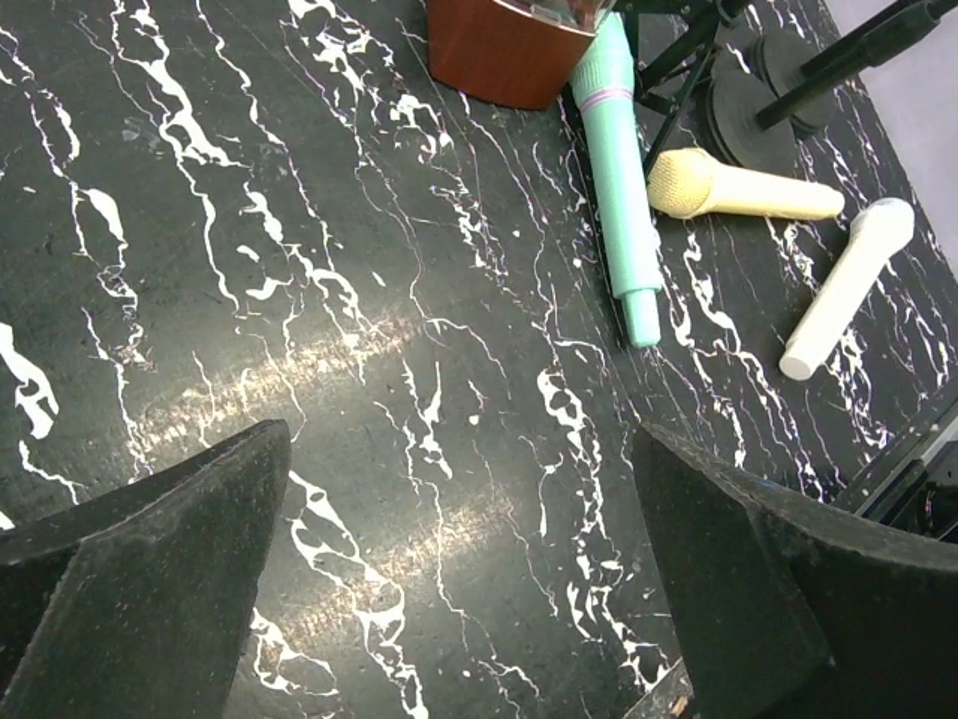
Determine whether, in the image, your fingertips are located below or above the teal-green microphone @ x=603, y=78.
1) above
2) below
2
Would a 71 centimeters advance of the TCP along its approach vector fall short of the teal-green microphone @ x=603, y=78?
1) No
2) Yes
1
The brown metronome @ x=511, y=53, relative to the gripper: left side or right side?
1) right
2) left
1
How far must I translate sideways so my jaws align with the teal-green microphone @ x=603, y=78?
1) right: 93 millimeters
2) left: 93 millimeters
1
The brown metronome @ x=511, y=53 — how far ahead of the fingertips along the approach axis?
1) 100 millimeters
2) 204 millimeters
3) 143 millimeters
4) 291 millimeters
4
